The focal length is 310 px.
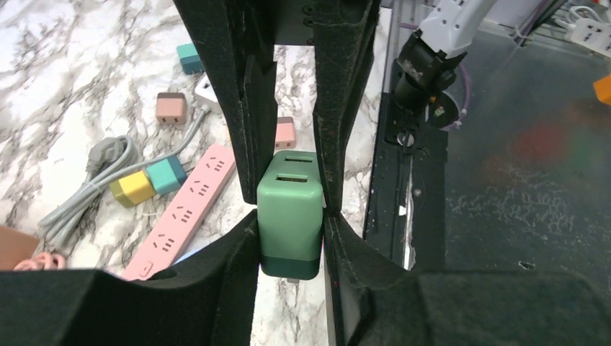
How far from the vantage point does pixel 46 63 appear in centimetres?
51.3

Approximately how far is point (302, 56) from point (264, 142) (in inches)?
20.25

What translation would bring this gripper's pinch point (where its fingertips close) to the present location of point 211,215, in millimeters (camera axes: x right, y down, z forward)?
(-130, 37, 294)

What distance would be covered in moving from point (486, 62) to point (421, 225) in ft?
1.369

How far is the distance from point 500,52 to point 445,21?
36.4cm

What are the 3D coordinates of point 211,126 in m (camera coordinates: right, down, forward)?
(-0.157, -0.082, 0.505)

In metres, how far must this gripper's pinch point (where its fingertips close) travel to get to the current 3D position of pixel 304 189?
0.034

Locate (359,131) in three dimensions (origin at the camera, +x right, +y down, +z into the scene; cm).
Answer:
(8.9, -7.9, 54.2)

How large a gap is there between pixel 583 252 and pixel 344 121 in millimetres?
593

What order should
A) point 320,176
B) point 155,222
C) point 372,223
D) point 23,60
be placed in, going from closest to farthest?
point 320,176, point 155,222, point 372,223, point 23,60

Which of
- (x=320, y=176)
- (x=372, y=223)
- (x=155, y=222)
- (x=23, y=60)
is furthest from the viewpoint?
(x=23, y=60)

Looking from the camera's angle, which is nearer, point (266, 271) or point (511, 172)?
point (266, 271)

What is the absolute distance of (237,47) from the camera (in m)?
0.100

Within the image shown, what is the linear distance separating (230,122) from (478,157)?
547mm

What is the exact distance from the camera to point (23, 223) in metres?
0.406

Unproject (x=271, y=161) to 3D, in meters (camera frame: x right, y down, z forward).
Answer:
(-0.017, -0.007, 0.140)

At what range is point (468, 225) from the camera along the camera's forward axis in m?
0.491

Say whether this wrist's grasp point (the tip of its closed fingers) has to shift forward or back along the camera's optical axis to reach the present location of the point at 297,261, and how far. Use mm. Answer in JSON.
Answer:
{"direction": "back", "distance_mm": 18}

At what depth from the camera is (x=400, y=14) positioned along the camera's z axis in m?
0.688

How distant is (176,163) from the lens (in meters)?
0.442

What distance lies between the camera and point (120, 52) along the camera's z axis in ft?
1.779

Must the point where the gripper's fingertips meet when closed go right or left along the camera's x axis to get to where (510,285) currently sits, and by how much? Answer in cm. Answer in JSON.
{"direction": "right", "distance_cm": 2.9}

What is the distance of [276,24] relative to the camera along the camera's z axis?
0.137 metres

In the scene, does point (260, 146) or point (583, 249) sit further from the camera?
point (583, 249)

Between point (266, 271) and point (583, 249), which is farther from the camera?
point (583, 249)

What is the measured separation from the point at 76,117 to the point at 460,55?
58.7 centimetres

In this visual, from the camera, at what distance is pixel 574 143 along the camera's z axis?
59.4 cm
